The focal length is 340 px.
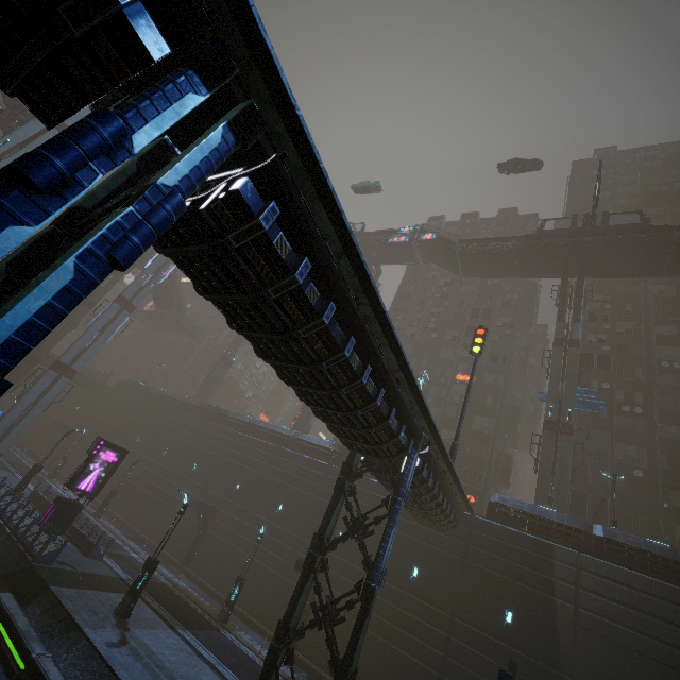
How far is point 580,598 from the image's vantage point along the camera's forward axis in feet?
62.2

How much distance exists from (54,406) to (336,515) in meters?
62.2

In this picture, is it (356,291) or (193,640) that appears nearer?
(356,291)

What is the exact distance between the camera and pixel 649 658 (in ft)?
55.2

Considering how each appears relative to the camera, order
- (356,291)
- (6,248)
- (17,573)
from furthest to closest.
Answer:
(17,573) > (356,291) > (6,248)

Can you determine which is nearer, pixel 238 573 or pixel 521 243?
pixel 238 573

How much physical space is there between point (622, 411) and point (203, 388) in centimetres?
4940

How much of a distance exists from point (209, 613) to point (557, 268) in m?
41.9

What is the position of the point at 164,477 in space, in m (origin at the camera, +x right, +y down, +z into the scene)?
(-18.89, 14.78, 36.53)

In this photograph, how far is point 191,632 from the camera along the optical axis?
1786cm

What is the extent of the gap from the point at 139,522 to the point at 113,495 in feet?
16.6

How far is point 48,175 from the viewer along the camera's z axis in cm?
357

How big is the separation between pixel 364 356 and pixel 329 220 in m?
4.17

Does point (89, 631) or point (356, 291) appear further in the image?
point (89, 631)

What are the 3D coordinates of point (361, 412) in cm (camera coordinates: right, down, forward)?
(69, 230, 1075)

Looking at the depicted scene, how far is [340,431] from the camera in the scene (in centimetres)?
1303

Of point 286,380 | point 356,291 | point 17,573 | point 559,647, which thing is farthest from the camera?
point 559,647

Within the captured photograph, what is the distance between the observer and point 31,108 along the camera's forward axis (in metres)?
5.25

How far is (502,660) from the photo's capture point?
18.7 meters

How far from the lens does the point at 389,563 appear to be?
23.7 metres

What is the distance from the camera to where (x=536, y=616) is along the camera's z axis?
19344 millimetres

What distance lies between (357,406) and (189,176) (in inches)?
309

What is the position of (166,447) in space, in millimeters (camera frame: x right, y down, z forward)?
(-20166, 12519, 39469)
